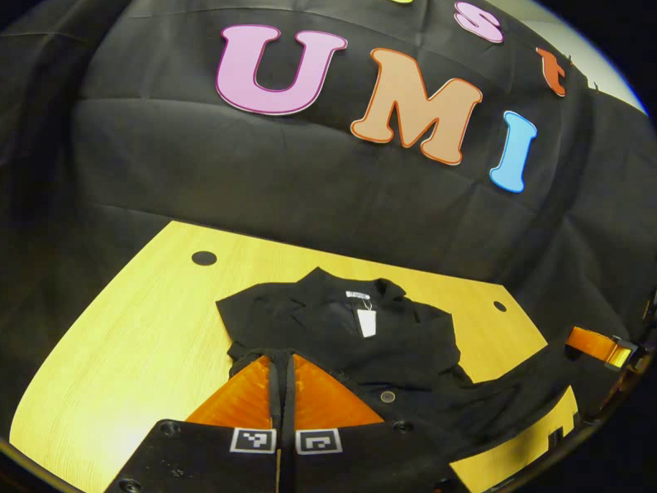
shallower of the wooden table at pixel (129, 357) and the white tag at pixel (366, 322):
wooden table
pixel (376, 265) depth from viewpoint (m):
0.701
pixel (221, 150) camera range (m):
0.557
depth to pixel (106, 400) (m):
0.162
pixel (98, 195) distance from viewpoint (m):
0.541
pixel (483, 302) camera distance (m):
0.669
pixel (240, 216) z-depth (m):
0.662
